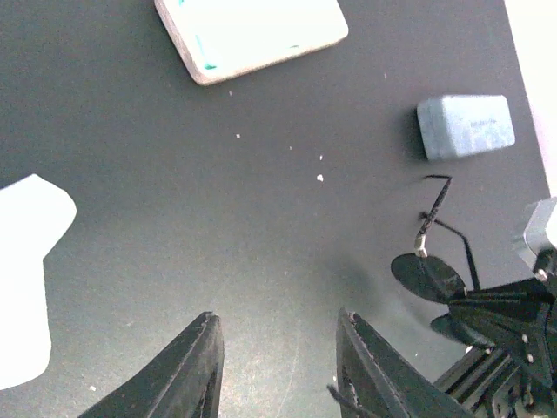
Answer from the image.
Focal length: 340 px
**Of the spot at pixel 493,153 and the spot at pixel 213,360, which has the smaller depth?**
The spot at pixel 213,360

**Which sits further from the lens, the spot at pixel 179,75 or the spot at pixel 369,317?**
The spot at pixel 369,317

**How far is the spot at pixel 278,158 away from the spot at pixel 493,153? I need it in cm. No need to be exact.**
37 centimetres

**Between the spot at pixel 213,360 and the spot at pixel 179,75, how far is it? I need it in cm. No need to be exact.**
20 centimetres

**Based on this photo, what's the distance between the spot at pixel 513,335 and the spot at pixel 120,180? I need it in cm. No need to be exact.**
27 centimetres

**Answer this for the image: the spot at pixel 120,180 closer to the camera than the spot at pixel 278,158? Answer yes or no.**
Yes

**Would you say the spot at pixel 513,335 lies more than 50 centimetres from where the camera is? Answer yes or no.**
No

